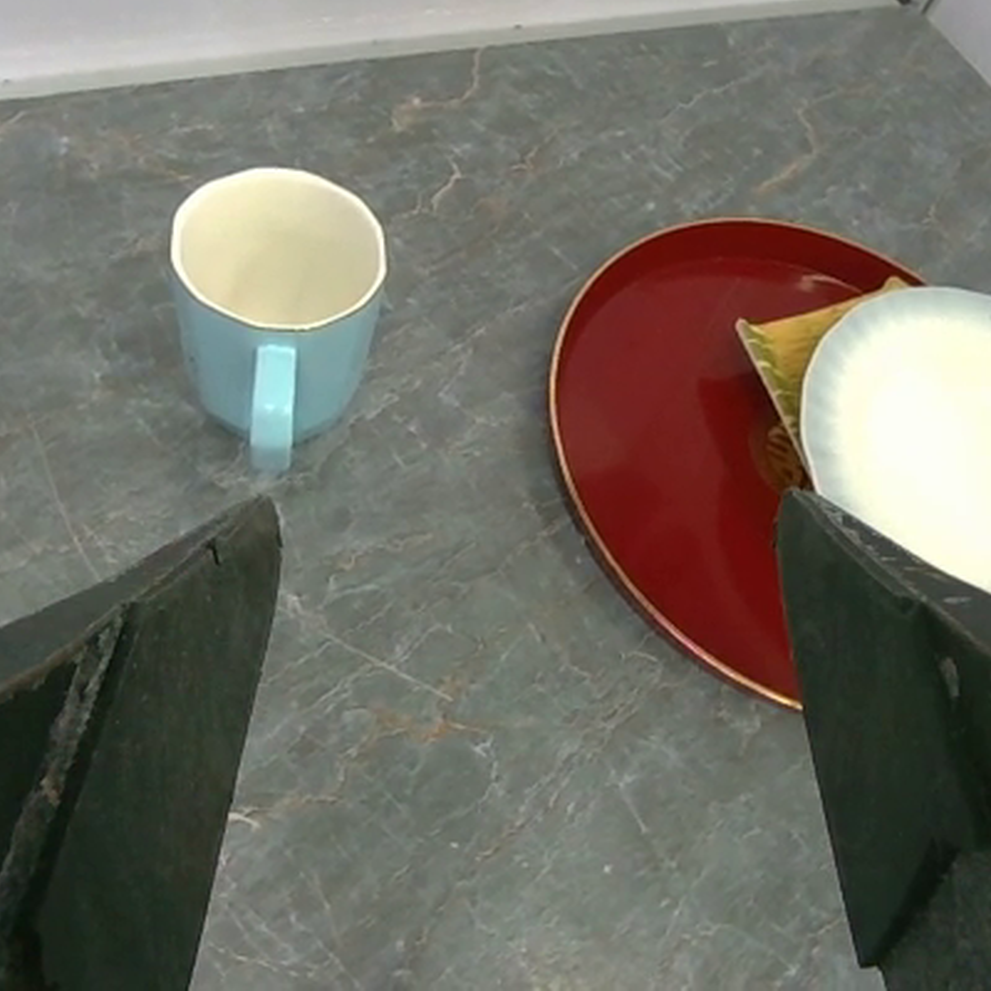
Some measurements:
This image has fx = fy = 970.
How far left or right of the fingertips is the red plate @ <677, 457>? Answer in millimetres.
74 mm right.

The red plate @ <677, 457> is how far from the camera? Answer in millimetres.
Roughly 505 mm.

